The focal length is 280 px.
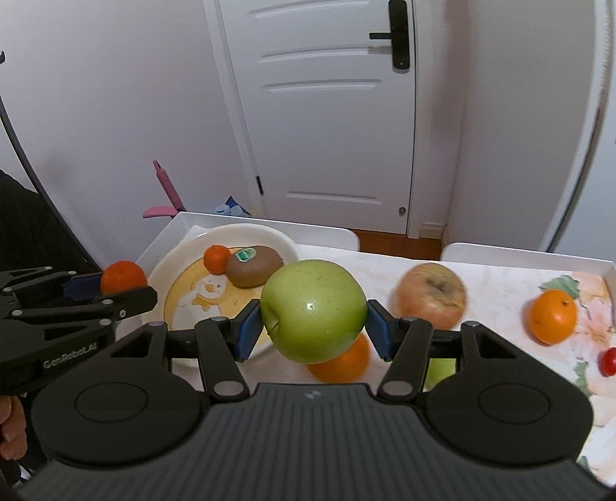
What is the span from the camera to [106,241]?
70.8 centimetres

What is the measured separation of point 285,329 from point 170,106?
1.05 metres

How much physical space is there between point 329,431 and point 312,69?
118.4cm

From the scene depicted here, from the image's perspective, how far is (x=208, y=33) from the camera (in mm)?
947

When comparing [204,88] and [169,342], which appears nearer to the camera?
[169,342]

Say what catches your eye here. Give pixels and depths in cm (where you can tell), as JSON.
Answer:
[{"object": "small red fruit", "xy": [608, 361]}, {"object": "plate", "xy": [161, 269], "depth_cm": 33.2}, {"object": "red-yellow apple", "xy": [431, 294], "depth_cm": 22.9}, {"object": "green apple", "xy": [314, 310], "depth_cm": 11.3}]

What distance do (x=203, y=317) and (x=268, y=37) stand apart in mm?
1100

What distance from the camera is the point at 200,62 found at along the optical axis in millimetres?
966

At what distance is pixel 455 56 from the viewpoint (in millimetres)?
792

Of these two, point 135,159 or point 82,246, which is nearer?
point 82,246

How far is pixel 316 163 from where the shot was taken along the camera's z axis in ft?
4.27

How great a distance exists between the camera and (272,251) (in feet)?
1.08

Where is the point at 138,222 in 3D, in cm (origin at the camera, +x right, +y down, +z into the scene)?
(-57.8, -4.5, 83.0)

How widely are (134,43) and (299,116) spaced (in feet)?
2.46

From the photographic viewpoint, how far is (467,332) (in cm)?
8.0

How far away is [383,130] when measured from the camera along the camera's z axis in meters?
1.10

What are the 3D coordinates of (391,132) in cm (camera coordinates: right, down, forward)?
(32.5, -42.4, 109.2)

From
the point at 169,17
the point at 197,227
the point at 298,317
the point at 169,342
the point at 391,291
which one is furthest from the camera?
the point at 169,17
